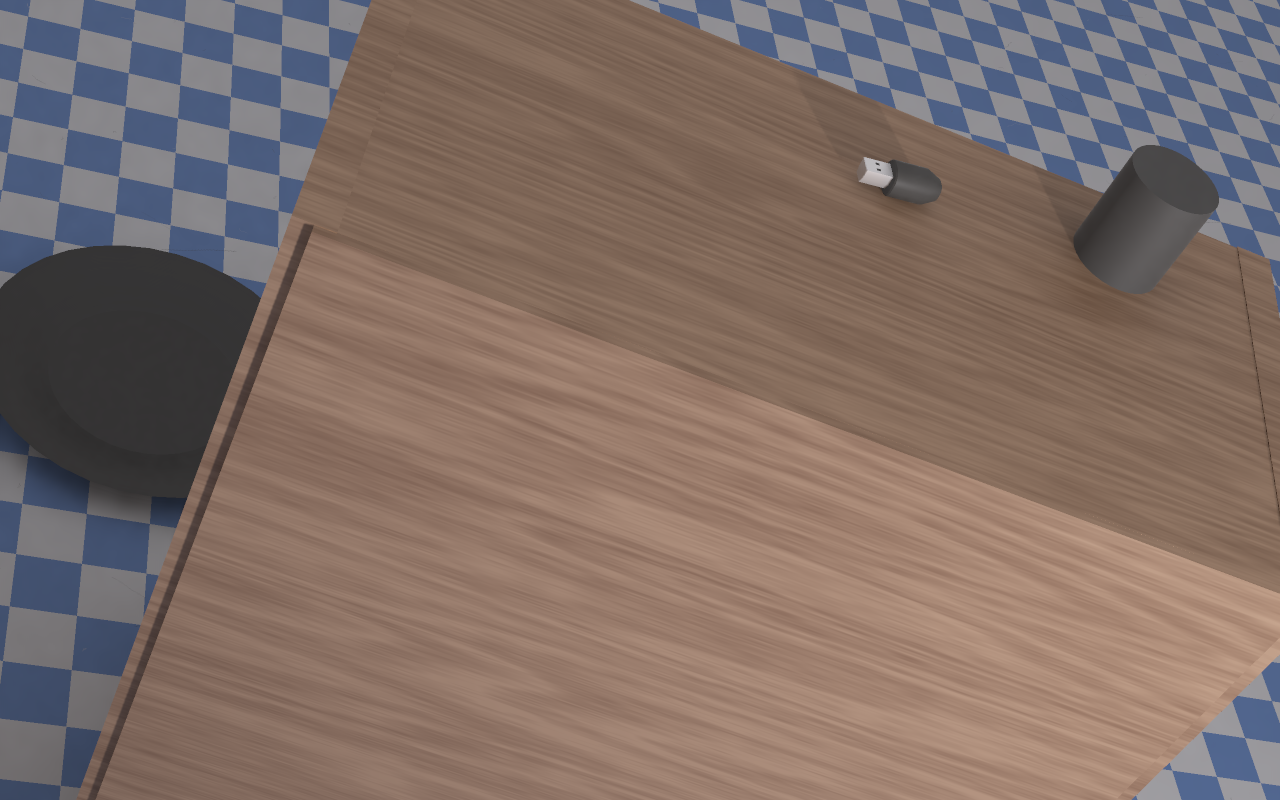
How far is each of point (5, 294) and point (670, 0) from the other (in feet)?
2.636

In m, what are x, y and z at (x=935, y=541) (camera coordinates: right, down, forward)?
(0.108, 0.052, 0.757)

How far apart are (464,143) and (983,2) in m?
1.559

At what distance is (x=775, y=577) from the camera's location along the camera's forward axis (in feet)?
2.559

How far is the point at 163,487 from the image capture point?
4.408ft

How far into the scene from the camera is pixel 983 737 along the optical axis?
2.728 ft

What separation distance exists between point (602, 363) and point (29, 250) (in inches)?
33.74

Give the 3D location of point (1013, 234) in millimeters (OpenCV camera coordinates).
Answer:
(152, -67, 846)

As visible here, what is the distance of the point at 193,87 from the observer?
5.378 ft

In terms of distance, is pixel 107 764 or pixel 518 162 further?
pixel 107 764

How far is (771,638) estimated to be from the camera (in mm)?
804

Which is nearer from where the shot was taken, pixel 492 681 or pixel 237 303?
pixel 492 681

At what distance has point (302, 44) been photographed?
5.666 feet

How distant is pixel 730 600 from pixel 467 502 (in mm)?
108

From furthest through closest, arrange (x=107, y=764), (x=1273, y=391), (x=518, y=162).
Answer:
(x=107, y=764) → (x=1273, y=391) → (x=518, y=162)

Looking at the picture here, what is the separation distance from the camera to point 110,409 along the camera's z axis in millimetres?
1387

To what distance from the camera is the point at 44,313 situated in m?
1.412
